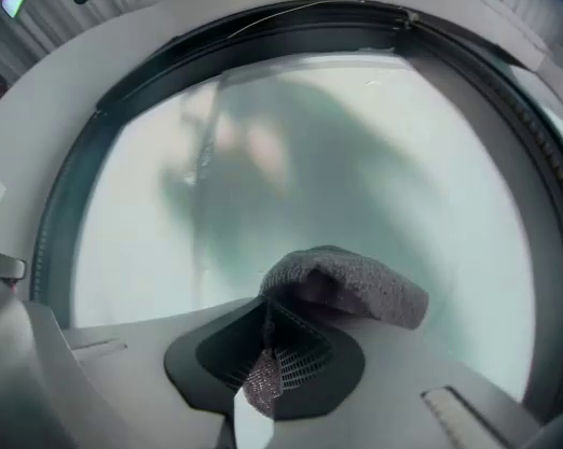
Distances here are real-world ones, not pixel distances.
How long would a straight line from the spot at column 358, row 220 to the spot at column 252, row 199 be? Tell me briefly.
Answer: Approximately 103 mm.
Which object has the greater depth, the spot at column 183, row 153 or the spot at column 140, row 296? Tell me briefly.
Answer: the spot at column 183, row 153
Does the spot at column 358, row 220 fall at a range of less than 260 mm from the camera? (yes/no)
Answer: Yes.
Tell me how far into the scene the spot at column 247, row 335 sits, measured from the camera. Tell me briefly.
Answer: Close to 85 mm.
Quick check: how far is the spot at column 248, row 123 from the spot at column 140, row 296? Tell me briefly.
Answer: Approximately 270 mm.
I'm wondering how far the spot at column 247, row 335 is from the spot at column 183, row 153. Tell me briefly.
Answer: approx 248 mm
Can you tell how far the spot at column 248, row 123 is from the camera? Tell me briefly.
Answer: I'd say 202 mm.
Let me know the depth of the spot at column 252, row 199. Tell me briefly.
Answer: Roughly 162 mm.
